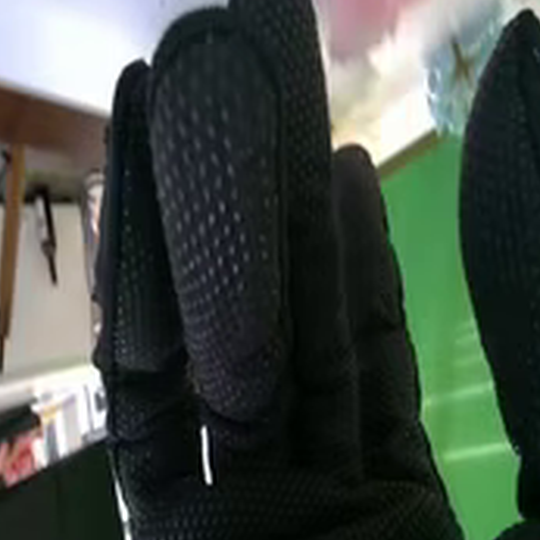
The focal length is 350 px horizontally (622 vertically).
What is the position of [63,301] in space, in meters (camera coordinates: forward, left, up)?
(1.967, 1.127, -0.097)

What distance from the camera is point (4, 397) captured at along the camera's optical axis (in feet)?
2.013

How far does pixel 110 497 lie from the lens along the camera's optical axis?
0.772m

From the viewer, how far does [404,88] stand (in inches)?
8.71

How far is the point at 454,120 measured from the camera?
20.7 centimetres

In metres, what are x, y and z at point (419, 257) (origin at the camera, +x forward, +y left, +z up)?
(1.168, -0.505, 0.024)

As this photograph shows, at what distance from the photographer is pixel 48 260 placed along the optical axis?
1.933 metres

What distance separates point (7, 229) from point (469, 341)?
128.4cm

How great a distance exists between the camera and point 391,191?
1222 millimetres

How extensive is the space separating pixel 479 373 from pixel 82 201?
2101 millimetres

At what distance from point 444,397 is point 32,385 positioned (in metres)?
1.122

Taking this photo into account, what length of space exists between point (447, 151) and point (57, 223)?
1.969m

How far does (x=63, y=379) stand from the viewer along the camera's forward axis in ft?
2.213

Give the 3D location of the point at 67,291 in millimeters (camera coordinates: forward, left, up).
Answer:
(1986, 1120, -69)

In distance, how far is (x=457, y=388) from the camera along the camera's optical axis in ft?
3.652

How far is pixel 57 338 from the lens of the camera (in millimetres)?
1908
